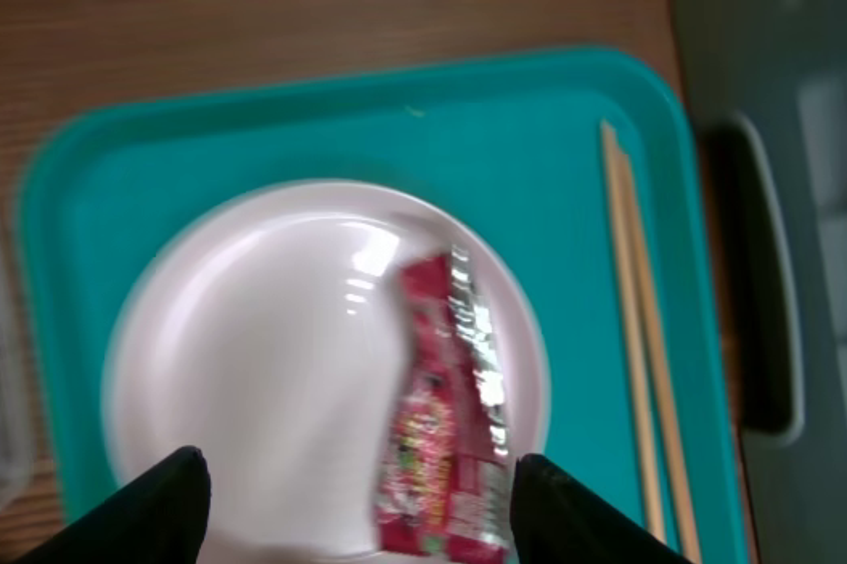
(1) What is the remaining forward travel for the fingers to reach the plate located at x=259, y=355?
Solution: ~12.9 centimeters
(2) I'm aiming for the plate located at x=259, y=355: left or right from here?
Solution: left
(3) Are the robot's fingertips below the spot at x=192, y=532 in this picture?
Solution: no
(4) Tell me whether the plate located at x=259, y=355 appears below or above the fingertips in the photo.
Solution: above
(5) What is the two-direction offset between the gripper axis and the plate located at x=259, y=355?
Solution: 4.7 centimeters left, then 5.9 centimeters down
